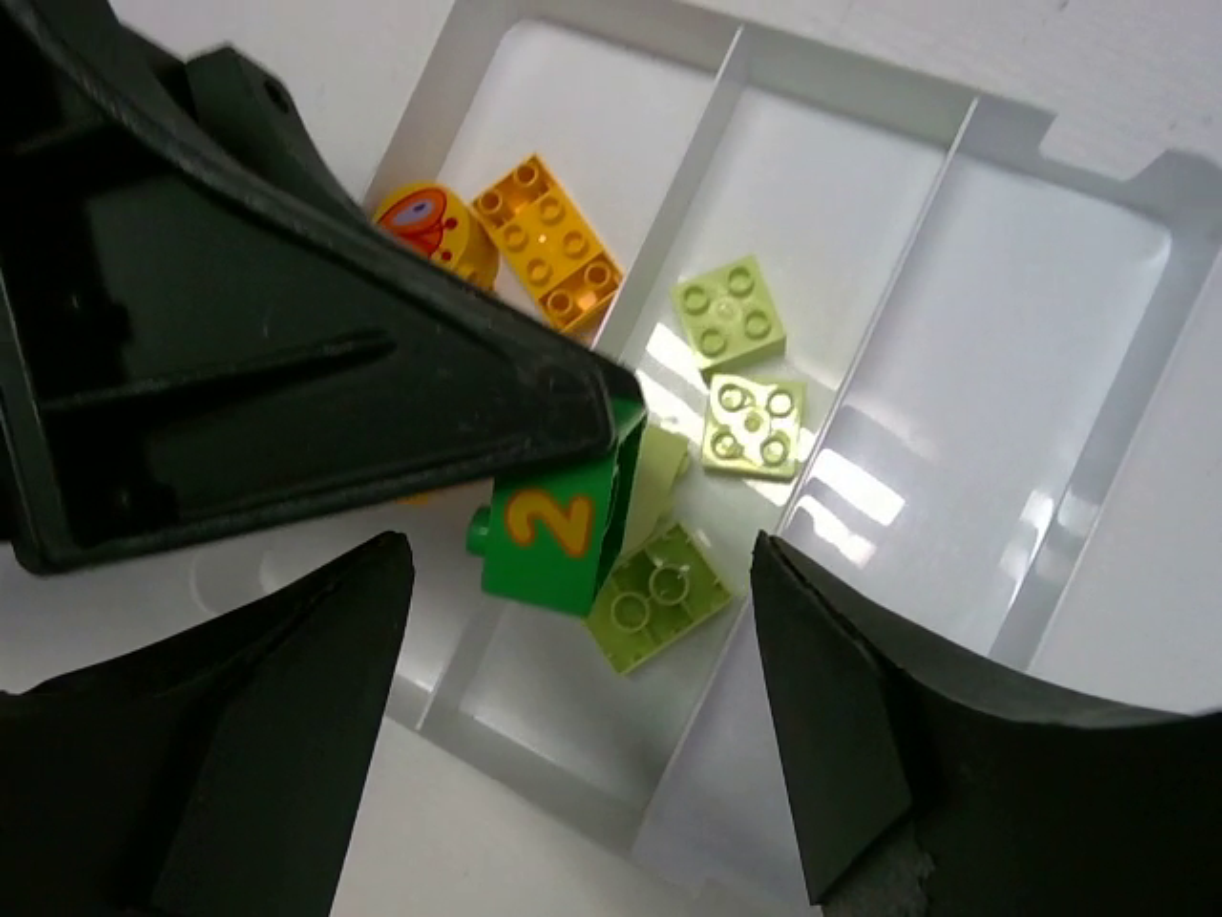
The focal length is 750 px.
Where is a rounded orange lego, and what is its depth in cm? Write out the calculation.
Pixel: (422, 214)
Opposite edges: (393, 195), (500, 261)
Span in the image = sqrt((500 - 393)^2 + (261 - 195)^2) = 126 px
Real span: about 4.4 cm
Depth = focal length * real span / span in the image = 750 * 4.4 / 126 = 26.2 cm
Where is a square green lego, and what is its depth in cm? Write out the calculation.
Pixel: (728, 314)
Opposite edges: (710, 271), (747, 363)
Span in the image = sqrt((747 - 710)^2 + (363 - 271)^2) = 99 px
Real span: about 3.4 cm
Depth = focal length * real span / span in the image = 750 * 3.4 / 99 = 25.8 cm
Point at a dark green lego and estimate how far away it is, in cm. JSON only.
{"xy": [548, 535], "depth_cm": 11.9}
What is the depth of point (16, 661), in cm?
32.3
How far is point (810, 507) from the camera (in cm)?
26.0
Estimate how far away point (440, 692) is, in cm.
26.5
